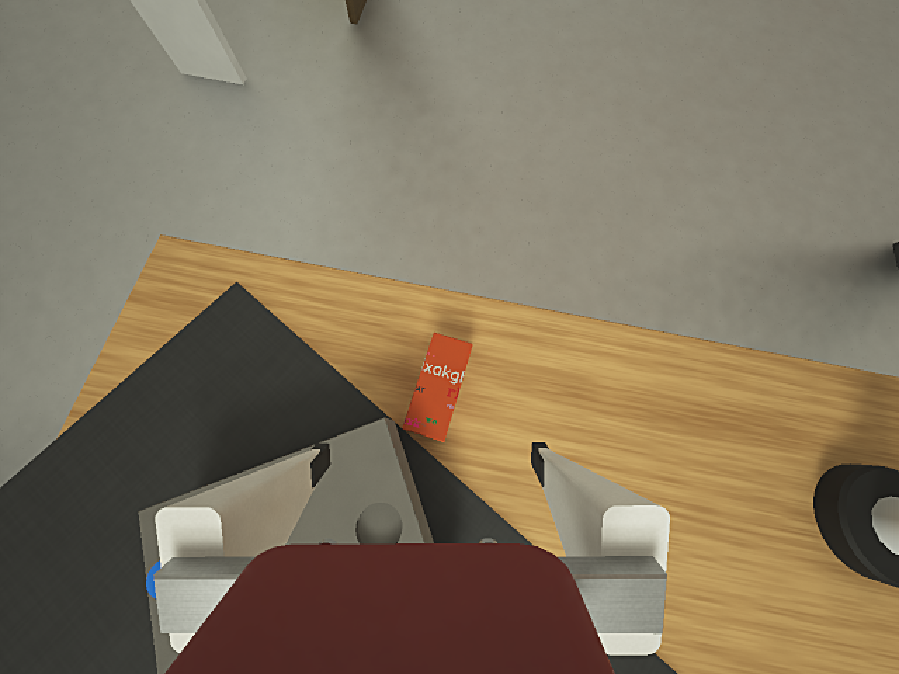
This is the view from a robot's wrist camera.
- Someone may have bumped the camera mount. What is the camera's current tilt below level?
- 73 deg.
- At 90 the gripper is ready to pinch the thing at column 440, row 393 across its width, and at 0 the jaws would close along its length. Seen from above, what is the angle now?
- 73 deg.
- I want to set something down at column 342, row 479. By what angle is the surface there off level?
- 0 deg.
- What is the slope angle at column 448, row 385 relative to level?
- 0 deg.
